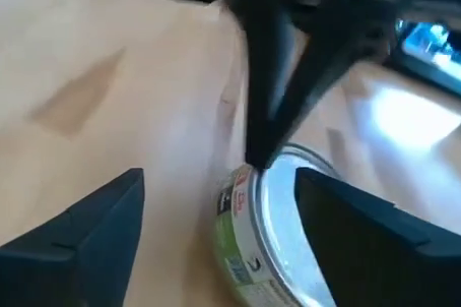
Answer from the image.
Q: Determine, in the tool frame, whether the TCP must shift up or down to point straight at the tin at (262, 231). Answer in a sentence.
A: For pointing at the tin at (262, 231), the required vertical shift in the tool frame is down.
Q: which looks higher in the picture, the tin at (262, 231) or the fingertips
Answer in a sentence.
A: In the picture, the fingertips appear higher than the tin at (262, 231).
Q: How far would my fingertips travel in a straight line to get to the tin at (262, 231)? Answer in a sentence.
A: The fingertips are 0.039 m from the tin at (262, 231).
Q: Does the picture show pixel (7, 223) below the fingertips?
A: Yes.
